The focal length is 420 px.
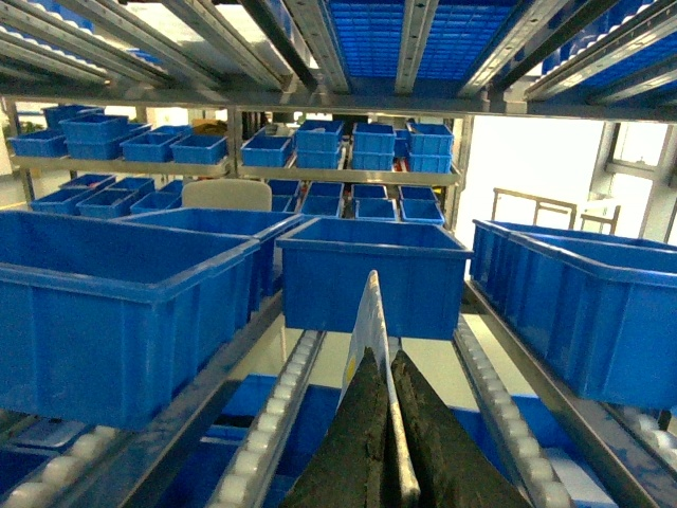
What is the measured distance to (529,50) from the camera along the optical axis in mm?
752

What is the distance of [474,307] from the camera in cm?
100.4

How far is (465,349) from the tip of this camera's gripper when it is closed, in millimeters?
717

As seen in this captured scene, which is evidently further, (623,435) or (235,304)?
(235,304)

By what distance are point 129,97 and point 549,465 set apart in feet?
3.841

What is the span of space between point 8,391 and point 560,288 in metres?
0.696

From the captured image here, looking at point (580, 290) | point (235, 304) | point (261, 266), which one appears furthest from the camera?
point (261, 266)

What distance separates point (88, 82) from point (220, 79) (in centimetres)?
36.3

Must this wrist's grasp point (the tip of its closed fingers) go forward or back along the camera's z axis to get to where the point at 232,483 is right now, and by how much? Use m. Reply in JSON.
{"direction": "forward", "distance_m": 0.290}

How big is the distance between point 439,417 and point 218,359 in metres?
0.566

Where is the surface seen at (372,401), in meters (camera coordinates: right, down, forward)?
(0.004, 0.025, 0.077)

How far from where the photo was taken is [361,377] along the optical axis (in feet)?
0.271

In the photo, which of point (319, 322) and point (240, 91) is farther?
point (240, 91)

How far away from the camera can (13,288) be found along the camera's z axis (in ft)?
1.366

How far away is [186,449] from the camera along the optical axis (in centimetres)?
45.2

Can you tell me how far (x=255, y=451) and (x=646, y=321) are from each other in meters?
0.470

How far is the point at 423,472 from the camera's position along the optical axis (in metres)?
0.067

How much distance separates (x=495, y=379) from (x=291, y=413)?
0.314 metres

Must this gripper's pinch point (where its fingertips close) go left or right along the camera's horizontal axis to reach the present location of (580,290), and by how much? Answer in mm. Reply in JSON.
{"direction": "right", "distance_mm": 291}

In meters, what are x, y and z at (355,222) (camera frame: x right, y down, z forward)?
(0.017, -0.102, 1.134)

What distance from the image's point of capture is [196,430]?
0.473 meters

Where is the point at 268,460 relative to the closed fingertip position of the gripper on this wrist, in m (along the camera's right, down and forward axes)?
(-0.094, 0.186, 0.340)

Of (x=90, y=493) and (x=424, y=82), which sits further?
(x=424, y=82)

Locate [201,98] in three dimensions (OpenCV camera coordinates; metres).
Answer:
(-0.364, -0.398, 1.041)

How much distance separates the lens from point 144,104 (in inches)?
49.52

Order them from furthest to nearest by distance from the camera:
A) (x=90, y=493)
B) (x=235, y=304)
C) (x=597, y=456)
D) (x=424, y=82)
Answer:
(x=424, y=82), (x=235, y=304), (x=597, y=456), (x=90, y=493)

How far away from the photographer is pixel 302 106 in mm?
1087
